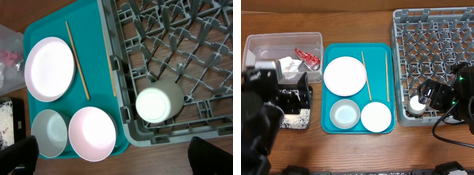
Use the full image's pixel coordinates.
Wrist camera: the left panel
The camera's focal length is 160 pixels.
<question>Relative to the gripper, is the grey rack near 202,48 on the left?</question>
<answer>No</answer>
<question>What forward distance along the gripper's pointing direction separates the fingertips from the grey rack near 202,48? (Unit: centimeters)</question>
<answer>25.3 centimeters</answer>
